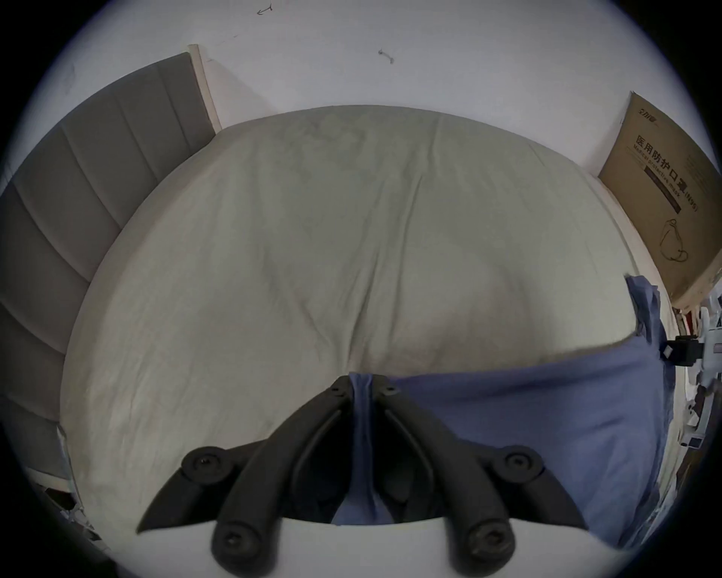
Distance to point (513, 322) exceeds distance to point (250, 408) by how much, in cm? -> ~2.6 centimeters.
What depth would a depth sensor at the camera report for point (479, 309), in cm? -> ~15.3 centimeters.
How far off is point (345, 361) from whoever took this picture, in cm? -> ~13.8 centimeters.
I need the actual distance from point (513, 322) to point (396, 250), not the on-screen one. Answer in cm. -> ~11.8 centimeters.
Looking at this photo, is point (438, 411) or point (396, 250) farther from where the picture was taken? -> Point (396, 250).
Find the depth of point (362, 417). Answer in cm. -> ~9.2 centimeters.
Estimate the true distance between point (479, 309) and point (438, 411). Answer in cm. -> ~8.3 centimeters.
